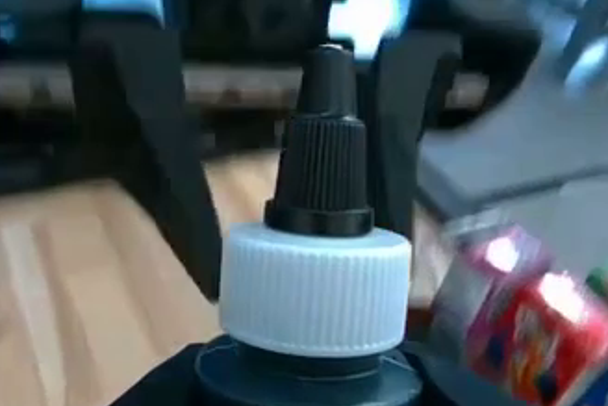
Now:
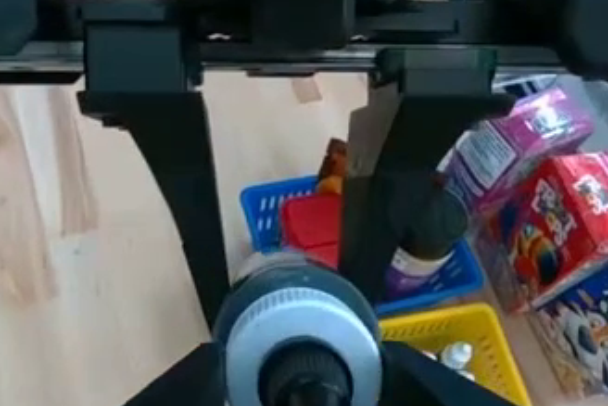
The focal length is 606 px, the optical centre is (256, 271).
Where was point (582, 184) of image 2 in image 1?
[557, 302]
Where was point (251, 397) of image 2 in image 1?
moved
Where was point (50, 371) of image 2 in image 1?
out of view
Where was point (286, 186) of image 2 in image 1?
hidden
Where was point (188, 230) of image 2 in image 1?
moved
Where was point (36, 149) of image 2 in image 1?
[37, 333]
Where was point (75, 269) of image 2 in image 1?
out of view
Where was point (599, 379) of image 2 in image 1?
out of view
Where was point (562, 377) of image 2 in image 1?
out of view
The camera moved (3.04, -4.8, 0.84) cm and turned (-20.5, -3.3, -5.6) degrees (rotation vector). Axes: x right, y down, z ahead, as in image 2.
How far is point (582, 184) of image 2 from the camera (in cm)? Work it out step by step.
Same point in image 1: (557, 302)
Lens distortion: small
Without the rotation = (557, 302) rotated by (20.5, 3.3, 5.6) degrees = (621, 111)
Disparity in y = 111 − 184 = -73 px
Pixels from centre = 111 − 271 = -160 px
Depth = (focal length × move down − pixels from centre × move ahead) ÷ disparity = (606 × (-4.8) − (-160) × 0.84) ÷ (-73) = (-2908.8 − (-134.4)) ÷ (-73) = -2774.4 ÷ (-73) = 38.0 cm
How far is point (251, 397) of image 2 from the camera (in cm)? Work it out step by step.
Same point in image 1: it moved, so can't triangulate
Estimated depth ≈ 10.0 cm
